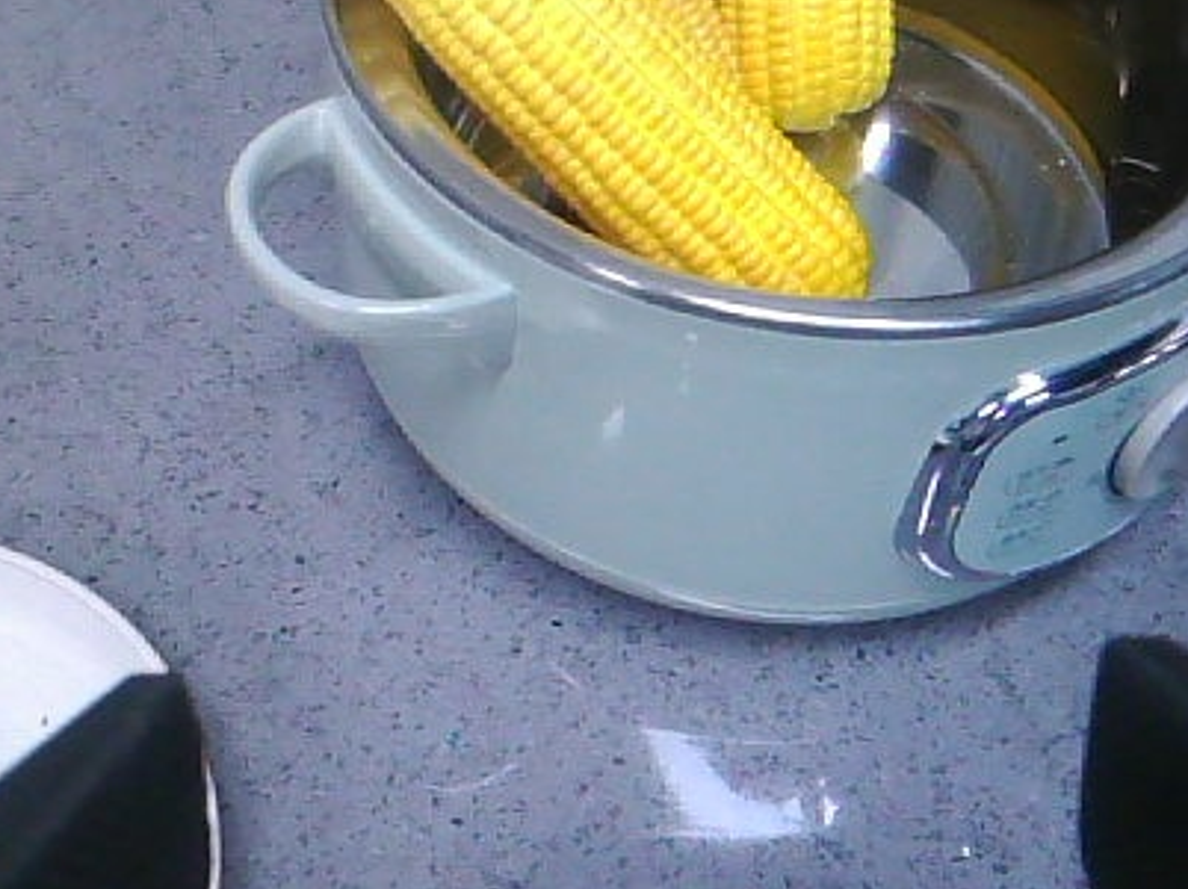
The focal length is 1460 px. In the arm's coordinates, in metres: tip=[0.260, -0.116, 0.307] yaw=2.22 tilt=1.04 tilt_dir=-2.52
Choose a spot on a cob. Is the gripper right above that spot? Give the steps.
Cob: at (636, 122)
Where the gripper would land: below the image
Gap right in the image ~ 0.006 m
Gap up in the image ~ 0.205 m
Image right, in the arm's axes = (cos(yaw), sin(yaw)) = (cos(2.22), sin(2.22)) = (-0.605, 0.797)
Image up, in the arm's axes = (-sin(yaw), cos(yaw)) = (-0.797, -0.605)
Move = gap right * image right + gap up * image up = 0.006 * (-0.605, 0.797) + 0.205 * (-0.797, -0.605) = (-0.167, -0.119) m
New position = tip + move = (0.260, -0.116) + (-0.167, -0.119) = (0.093, -0.235) m
Distance to move = sqrt((-0.167)**2 + (-0.119)**2) = 0.205 m
Lined up (within 0.02 m)? 0.205 >= 0.02, so no
